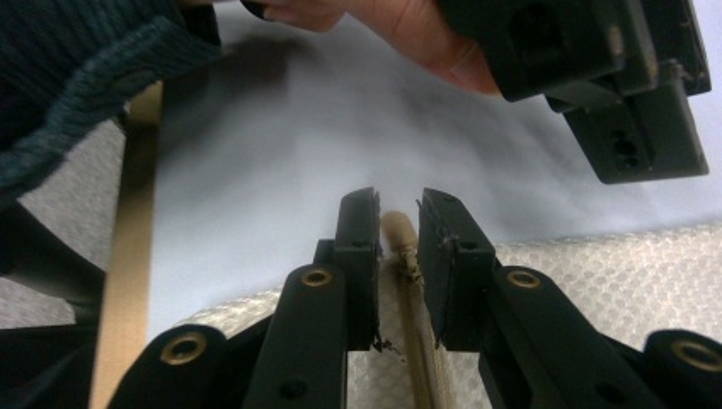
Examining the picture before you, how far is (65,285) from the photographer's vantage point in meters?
0.285

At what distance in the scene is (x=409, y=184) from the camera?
0.450 feet

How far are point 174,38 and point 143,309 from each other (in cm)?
9.7

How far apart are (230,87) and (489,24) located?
0.392ft

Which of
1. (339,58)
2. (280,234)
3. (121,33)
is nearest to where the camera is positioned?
(121,33)

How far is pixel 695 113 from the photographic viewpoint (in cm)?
14.5

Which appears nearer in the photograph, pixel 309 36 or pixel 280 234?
pixel 280 234

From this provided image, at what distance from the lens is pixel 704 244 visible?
4.65 inches

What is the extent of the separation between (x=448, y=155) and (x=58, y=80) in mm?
121

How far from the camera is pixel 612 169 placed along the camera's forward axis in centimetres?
9.9

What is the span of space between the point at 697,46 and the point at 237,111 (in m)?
0.155

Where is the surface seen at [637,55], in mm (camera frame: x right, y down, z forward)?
(54, -29, 71)

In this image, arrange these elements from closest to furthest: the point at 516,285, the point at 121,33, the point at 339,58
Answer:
the point at 516,285, the point at 121,33, the point at 339,58

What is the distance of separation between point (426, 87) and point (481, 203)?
0.056 metres

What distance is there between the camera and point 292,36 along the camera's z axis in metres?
0.172

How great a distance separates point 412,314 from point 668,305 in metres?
0.078

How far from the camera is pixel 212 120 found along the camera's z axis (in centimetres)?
15.4

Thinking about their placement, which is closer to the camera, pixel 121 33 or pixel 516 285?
pixel 516 285

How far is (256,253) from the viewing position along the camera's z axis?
5.08 inches

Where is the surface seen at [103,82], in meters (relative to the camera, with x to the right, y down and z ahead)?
(-0.063, -0.030, 0.090)

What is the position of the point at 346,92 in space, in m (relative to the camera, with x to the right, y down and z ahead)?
(-0.005, -0.048, 0.157)

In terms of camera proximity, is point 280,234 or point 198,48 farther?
point 280,234

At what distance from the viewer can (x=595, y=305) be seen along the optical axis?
0.113m
